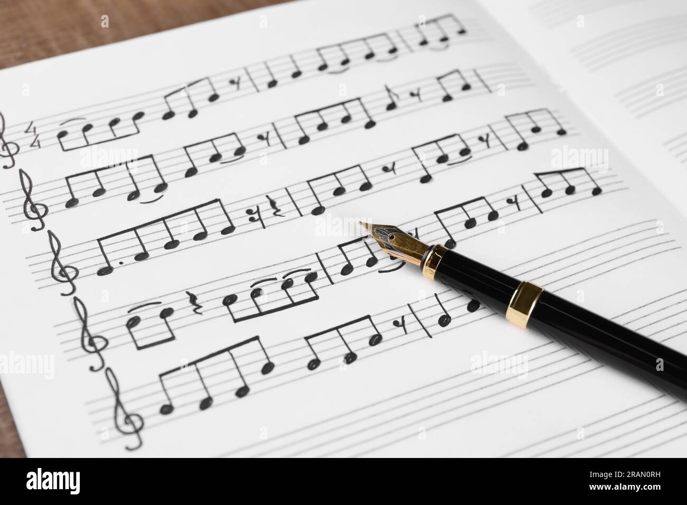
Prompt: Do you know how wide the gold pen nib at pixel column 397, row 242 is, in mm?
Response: about 8 millimetres

